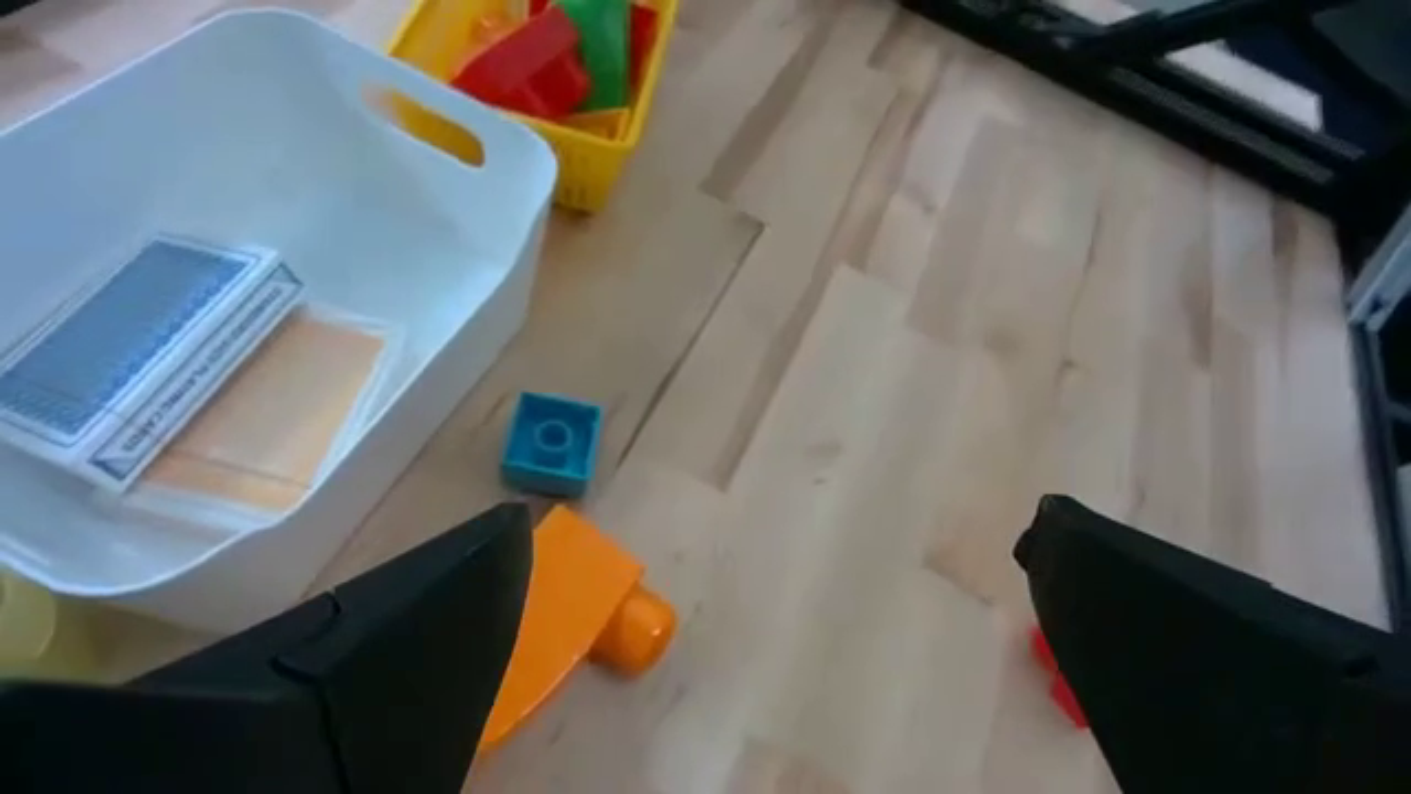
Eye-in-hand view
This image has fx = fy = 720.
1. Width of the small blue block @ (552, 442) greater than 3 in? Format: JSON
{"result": false}
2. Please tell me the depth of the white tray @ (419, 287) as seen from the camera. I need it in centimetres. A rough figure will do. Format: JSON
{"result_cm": 31}
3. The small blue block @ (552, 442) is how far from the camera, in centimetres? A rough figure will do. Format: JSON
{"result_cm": 27}
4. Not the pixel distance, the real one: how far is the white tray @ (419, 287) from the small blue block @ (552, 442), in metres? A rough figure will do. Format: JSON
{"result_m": 0.10}
